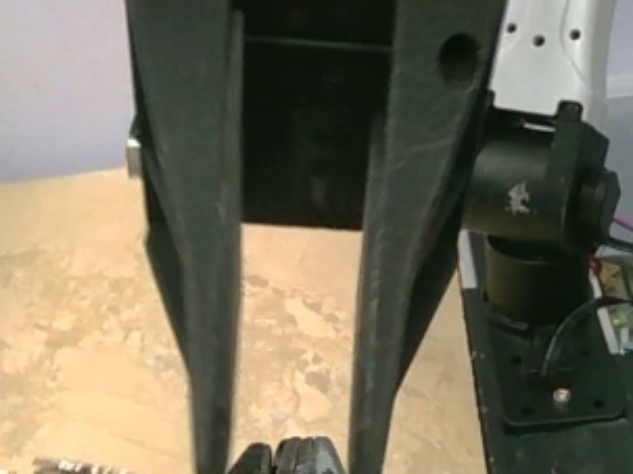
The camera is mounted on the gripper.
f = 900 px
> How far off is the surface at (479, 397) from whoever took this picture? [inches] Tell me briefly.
About 20.8 inches.
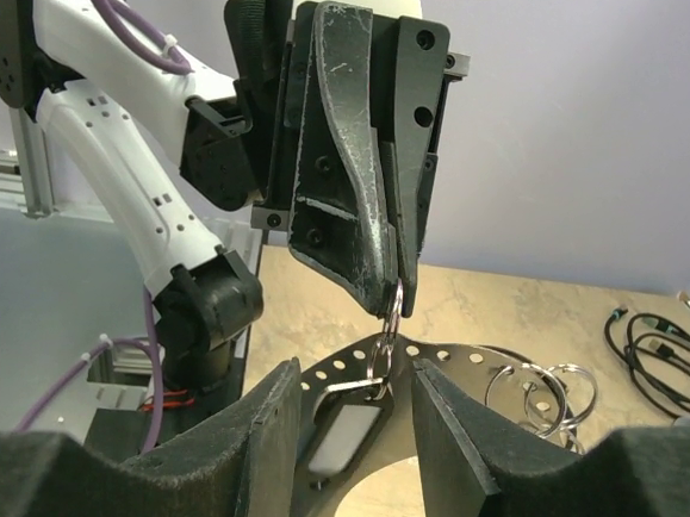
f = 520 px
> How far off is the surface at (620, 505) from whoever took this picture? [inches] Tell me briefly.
About 1.4 inches.
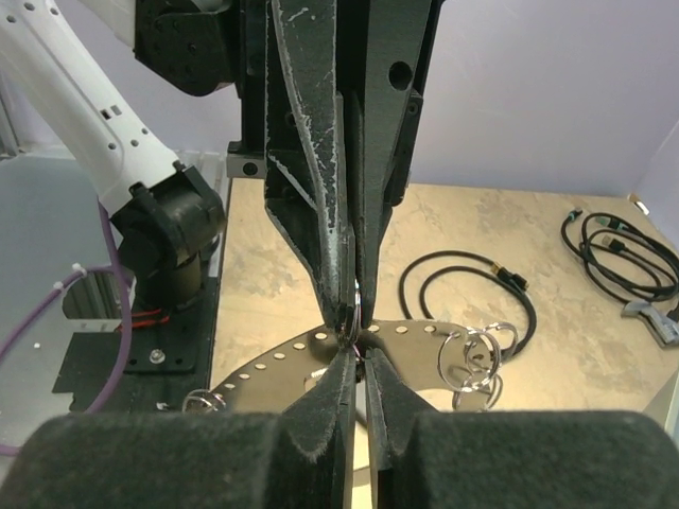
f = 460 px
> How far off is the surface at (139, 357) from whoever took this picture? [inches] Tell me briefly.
About 17.4 inches.
